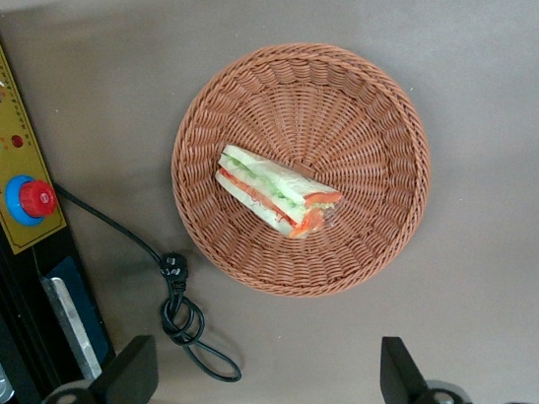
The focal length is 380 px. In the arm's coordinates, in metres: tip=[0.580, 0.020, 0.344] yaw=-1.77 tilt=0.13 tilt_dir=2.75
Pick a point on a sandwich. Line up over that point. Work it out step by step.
Sandwich: at (279, 189)
Going straight down, the gripper lands at: (292, 207)
Error right in the picture ≈ -0.014 m
Error up in the picture ≈ 0.014 m
Picture right, in the arm's axes = (cos(yaw), sin(yaw)) = (cos(-1.77), sin(-1.77)) = (-0.198, -0.980)
Picture up, in the arm's axes = (-sin(yaw), cos(yaw)) = (0.980, -0.198)
Move = error right × picture right + error up × picture up = -0.014 × (-0.198, -0.980) + 0.014 × (0.980, -0.198) = (0.016, 0.011) m
Target = tip + move = (0.580, 0.020) + (0.016, 0.011) = (0.596, 0.031) m
Length of the move = √(0.016² + 0.011²) = 0.019 m
Lined up before the move (within 0.02 m)? 0.019 < 0.02, so yes
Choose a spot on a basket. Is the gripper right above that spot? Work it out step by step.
Basket: at (376, 116)
Going straight down, the gripper lands at: (292, 207)
Error right in the picture ≈ 0.095 m
Error up in the picture ≈ 0.084 m
Picture right, in the arm's axes = (cos(yaw), sin(yaw)) = (cos(-1.77), sin(-1.77)) = (-0.198, -0.980)
Picture up, in the arm's axes = (-sin(yaw), cos(yaw)) = (0.980, -0.198)
Move = error right × picture right + error up × picture up = 0.095 × (-0.198, -0.980) + 0.084 × (0.980, -0.198) = (0.064, -0.110) m
Target = tip + move = (0.580, 0.020) + (0.064, -0.110) = (0.644, -0.090) m
Length of the move = √(0.064² + (-0.110)²) = 0.127 m
Lined up (within 0.02 m)? 0.127 ≥ 0.02, so no
